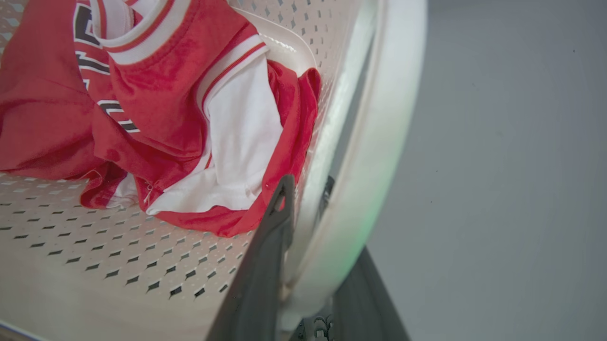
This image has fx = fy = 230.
<question>What's the depth to the spot at (176,199)?</question>
<answer>About 21.1 cm from the camera.</answer>
